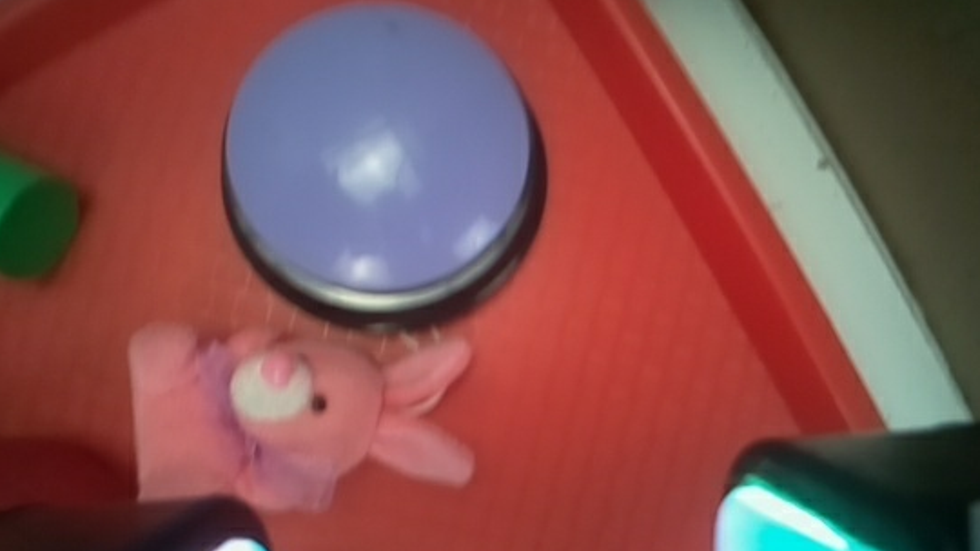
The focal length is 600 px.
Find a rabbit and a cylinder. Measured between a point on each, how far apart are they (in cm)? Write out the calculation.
Rabbit: pixel (293, 412), depth ≈ 13.3 cm
Cylinder: pixel (9, 211), depth ≈ 13.6 cm
Offset in the image plane ≈ 8.7 cm
Depth offset = 13.6 - 13.3 = 0.3 cm
Straight-line distance = √(offset in the image plane² + depth offset²) = √(8.7² + 0.3²) = 8.7 cm
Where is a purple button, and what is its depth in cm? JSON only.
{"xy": [380, 158], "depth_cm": 13.3}
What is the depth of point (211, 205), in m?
0.17
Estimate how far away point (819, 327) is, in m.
0.17
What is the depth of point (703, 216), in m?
0.17
